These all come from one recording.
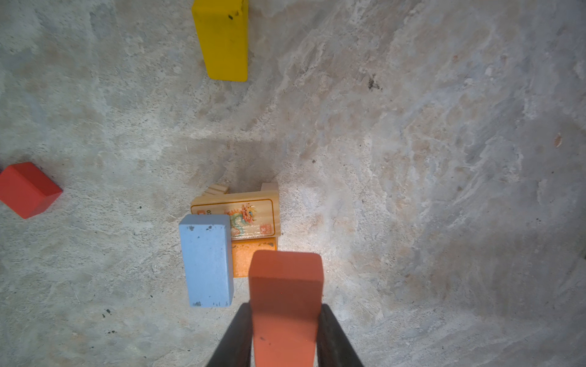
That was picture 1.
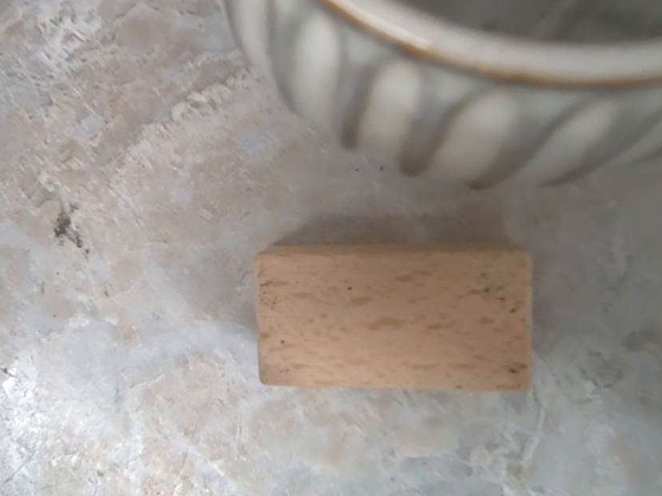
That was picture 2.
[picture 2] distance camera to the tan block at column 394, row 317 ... 12.0 centimeters
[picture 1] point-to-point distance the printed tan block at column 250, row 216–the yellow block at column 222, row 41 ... 10.7 centimeters
